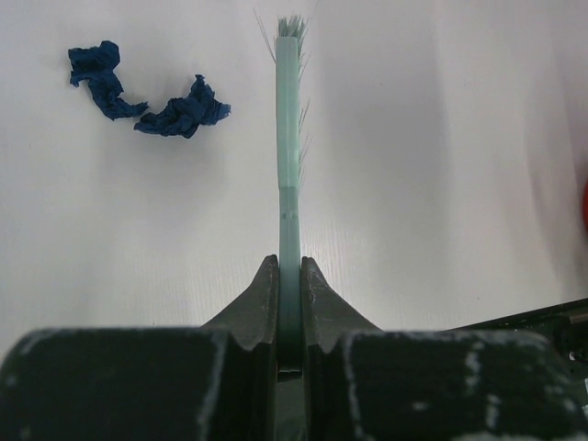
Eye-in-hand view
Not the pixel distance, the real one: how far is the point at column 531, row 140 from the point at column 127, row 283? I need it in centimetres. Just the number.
55.3
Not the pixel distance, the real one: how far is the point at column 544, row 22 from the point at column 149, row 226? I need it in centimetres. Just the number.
63.8
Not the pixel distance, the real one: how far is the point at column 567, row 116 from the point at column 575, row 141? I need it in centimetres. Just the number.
4.0
